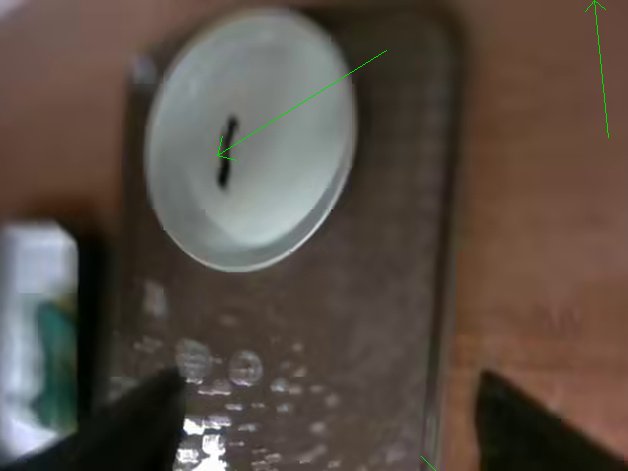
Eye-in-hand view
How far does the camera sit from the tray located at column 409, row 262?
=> Judging by eye, the tray located at column 409, row 262 is 10.4 inches from the camera.
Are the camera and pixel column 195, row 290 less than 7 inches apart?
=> no
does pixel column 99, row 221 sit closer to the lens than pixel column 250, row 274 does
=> no
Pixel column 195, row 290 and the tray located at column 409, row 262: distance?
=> The tray located at column 409, row 262 lies at a distance from pixel column 195, row 290 of about 7.0 inches.
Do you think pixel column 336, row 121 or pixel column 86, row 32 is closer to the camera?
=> Between pixel column 86, row 32 and pixel column 336, row 121, the nearer to the camera turns out to be pixel column 336, row 121.
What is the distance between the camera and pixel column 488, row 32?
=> Judging by eye, pixel column 488, row 32 is 9.7 inches from the camera.
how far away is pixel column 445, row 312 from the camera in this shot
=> Pixel column 445, row 312 lies at roughly 9.9 inches from the camera.
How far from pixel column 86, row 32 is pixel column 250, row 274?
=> In the real scene, pixel column 250, row 274 and pixel column 86, row 32 are separated by 12.6 inches, point to point.
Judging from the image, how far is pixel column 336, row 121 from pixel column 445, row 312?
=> The distance of pixel column 336, row 121 from pixel column 445, row 312 is about 5.7 inches.
